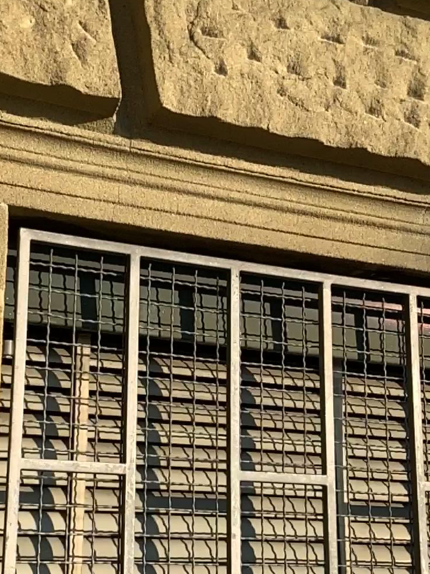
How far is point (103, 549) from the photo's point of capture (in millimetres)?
1554

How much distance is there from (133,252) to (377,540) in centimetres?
74

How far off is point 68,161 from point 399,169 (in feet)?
2.12

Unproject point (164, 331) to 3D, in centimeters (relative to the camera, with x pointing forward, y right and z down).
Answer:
(165, -9, 8)

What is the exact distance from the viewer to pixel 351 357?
1.85m

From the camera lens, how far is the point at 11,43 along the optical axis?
115 cm

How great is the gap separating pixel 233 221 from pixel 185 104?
219 mm

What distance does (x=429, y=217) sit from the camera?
72.4 inches

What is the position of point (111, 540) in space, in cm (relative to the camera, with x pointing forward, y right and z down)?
(156, -18, 44)

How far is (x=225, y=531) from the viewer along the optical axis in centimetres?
157

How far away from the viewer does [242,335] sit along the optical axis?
1686mm

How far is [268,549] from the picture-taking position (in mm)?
1636

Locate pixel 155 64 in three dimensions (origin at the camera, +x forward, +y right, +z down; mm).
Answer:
(1576, -100, -368)

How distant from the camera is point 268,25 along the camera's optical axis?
1.69 meters

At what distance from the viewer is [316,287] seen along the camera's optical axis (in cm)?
178
